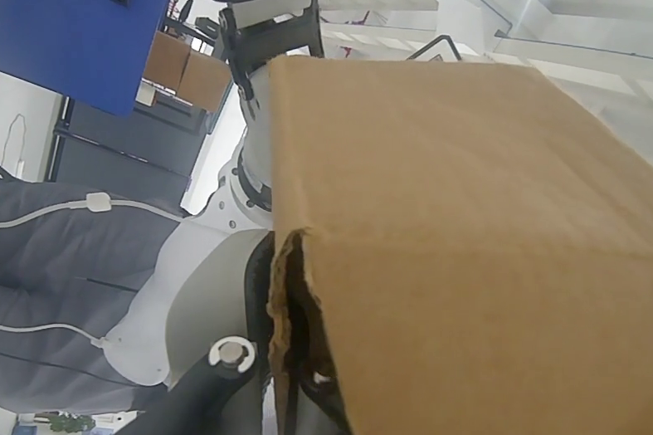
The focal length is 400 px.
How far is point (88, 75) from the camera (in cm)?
50.9
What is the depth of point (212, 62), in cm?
70.2
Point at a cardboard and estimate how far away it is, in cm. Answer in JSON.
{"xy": [198, 80], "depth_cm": 70.8}
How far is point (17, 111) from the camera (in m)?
2.771
